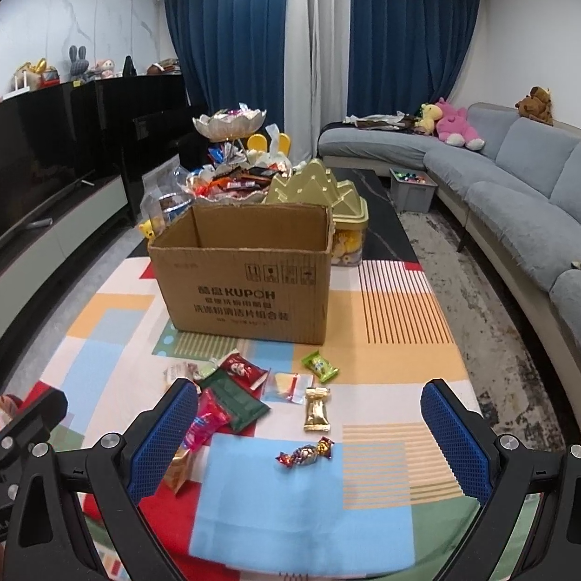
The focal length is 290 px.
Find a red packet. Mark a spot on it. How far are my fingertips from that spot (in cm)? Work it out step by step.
Where the fingertips would meet: at (312, 375), depth: about 12.9 cm
Red packet: at (240, 370), depth: about 35.1 cm
Forward = object depth - fingertip depth = 35.1 - 12.9 = 22.2 cm
Right of the fingertips: about -8.9 cm
Down from the fingertips: about 5.7 cm
Total distance = sqrt(forward^2 + right^2 + down^2) = sqrt(22.2^2 + (-8.9)^2 + 5.7^2) = 24.6 cm
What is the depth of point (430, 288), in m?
0.509
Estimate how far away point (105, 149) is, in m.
1.365
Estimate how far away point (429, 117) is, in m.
2.042
